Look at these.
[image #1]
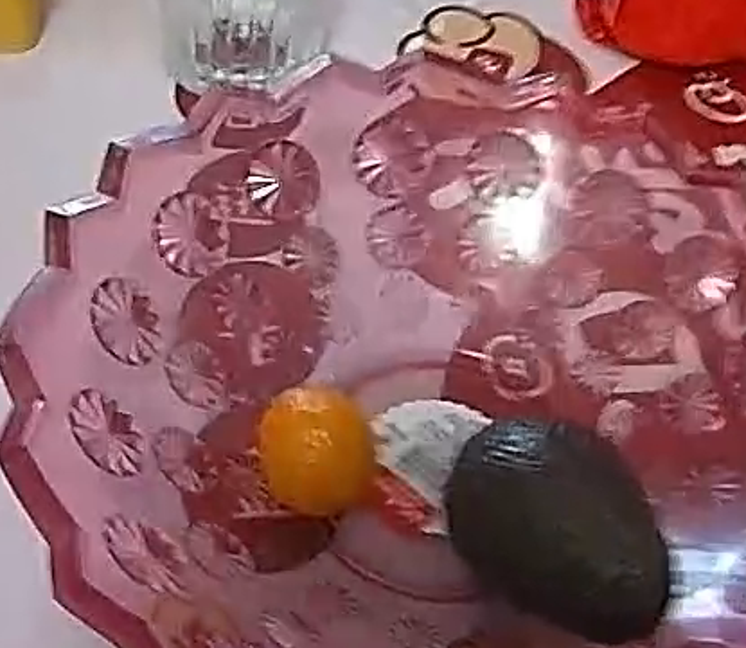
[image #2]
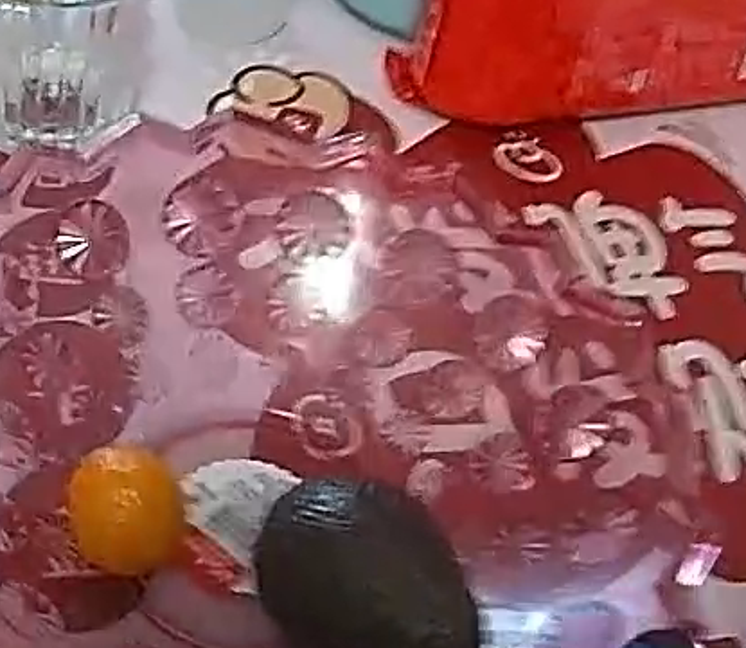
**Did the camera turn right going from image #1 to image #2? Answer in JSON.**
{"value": "yes"}

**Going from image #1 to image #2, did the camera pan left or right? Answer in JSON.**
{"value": "right"}

